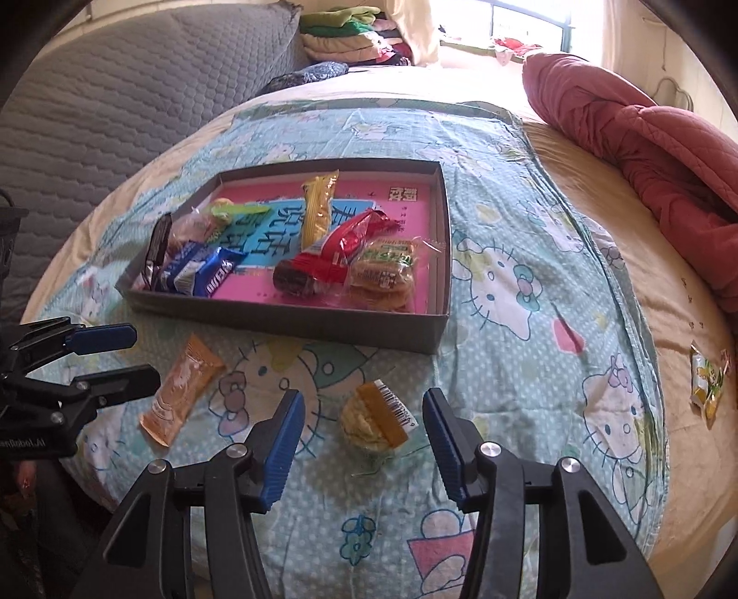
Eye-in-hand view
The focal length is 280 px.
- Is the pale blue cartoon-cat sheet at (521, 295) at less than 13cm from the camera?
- No
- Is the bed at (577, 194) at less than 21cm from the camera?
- No
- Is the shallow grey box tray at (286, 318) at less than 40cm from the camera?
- Yes
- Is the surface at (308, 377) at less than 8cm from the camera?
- No
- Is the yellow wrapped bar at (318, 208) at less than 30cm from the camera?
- Yes
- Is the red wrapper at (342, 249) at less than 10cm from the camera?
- No
